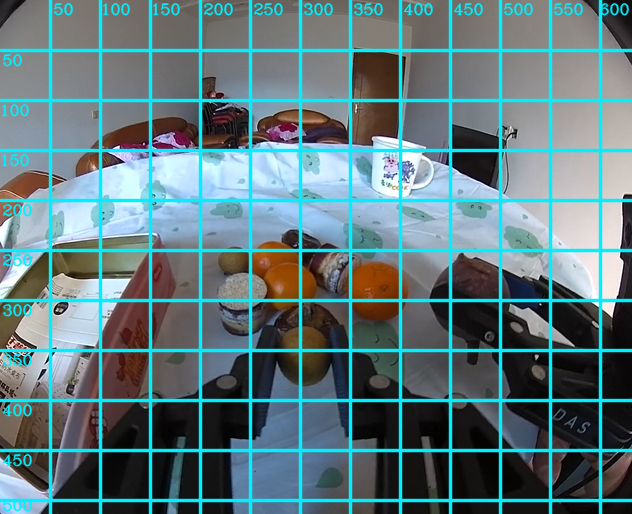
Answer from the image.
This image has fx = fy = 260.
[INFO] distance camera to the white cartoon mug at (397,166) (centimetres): 40.7
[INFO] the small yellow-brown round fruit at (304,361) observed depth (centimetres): 10.2
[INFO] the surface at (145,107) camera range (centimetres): 238.3
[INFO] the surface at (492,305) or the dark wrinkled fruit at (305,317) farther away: dark wrinkled fruit at (305,317)
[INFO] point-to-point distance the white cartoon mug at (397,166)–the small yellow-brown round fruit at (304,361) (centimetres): 39.1
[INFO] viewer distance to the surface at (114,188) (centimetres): 31.8
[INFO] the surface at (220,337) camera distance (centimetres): 16.1
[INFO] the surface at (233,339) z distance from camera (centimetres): 16.1
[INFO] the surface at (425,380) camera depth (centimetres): 14.4
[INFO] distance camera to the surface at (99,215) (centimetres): 29.4
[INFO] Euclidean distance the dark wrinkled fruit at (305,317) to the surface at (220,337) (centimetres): 6.2
